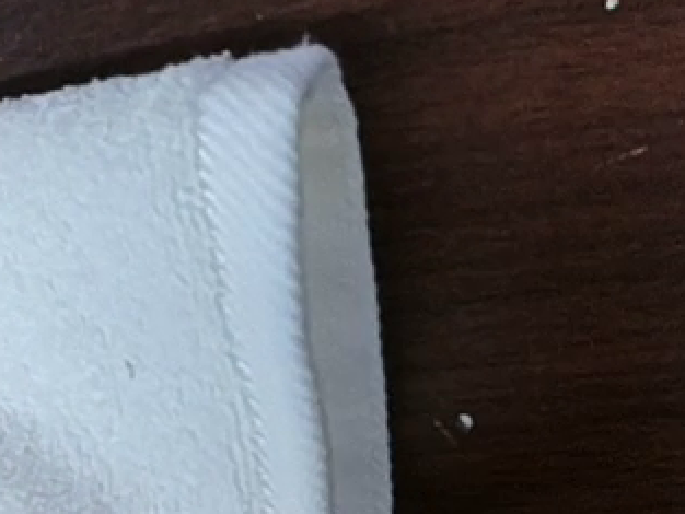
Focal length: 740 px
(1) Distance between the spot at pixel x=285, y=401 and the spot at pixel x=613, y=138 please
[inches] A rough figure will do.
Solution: 2
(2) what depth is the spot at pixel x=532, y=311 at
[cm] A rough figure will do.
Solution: 10
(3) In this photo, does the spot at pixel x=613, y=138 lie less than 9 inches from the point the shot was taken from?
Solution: Yep
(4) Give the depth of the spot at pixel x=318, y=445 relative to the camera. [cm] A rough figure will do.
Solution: 9
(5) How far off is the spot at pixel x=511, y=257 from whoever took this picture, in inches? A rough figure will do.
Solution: 4
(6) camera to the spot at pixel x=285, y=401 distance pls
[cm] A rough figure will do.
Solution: 9
